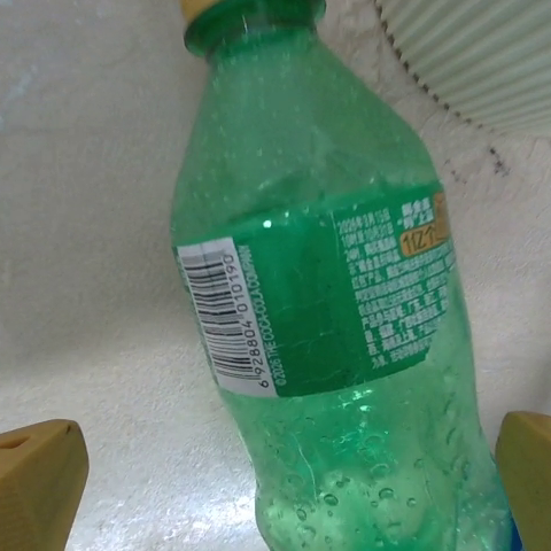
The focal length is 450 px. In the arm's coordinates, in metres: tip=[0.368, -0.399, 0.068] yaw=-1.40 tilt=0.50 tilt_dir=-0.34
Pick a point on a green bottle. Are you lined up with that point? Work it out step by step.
Green bottle: at (323, 299)
Spot straight below the gripper: (287, 435)
Gap right in the image ≈ 0.002 m
Gap up in the image ≈ 0.030 m
Image right, in the arm's axes = (cos(yaw), sin(yaw)) = (cos(-1.40), sin(-1.40)) = (0.170, -0.985)
Image up, in the arm's axes = (-sin(yaw), cos(yaw)) = (0.985, 0.170)
Move = gap right · image right + gap up · image up = 0.002 · (0.170, -0.985) + 0.030 · (0.985, 0.170) = (0.030, 0.003) m
Goal = tip + move = (0.368, -0.399) + (0.030, 0.003) = (0.398, -0.396) m
Length of the move = √(0.030² + 0.003²) = 0.030 m
Lined up (within 0.02 m)? 0.030 ≥ 0.02, so no
